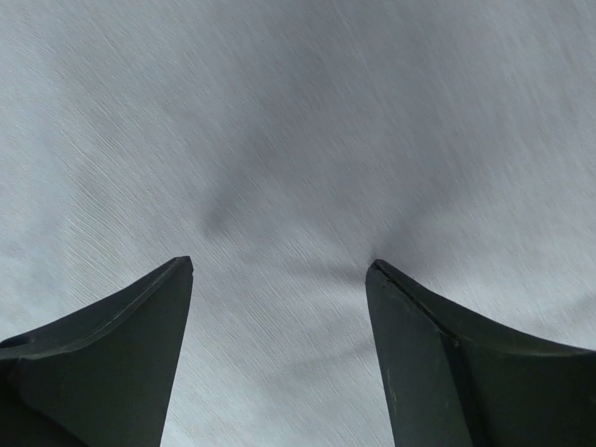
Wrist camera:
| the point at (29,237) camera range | 7.3 in |
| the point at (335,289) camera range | 6.4 in |
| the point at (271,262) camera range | 6.4 in |
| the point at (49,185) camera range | 6.6 in |
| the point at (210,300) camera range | 7.1 in |
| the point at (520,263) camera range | 5.6 in |
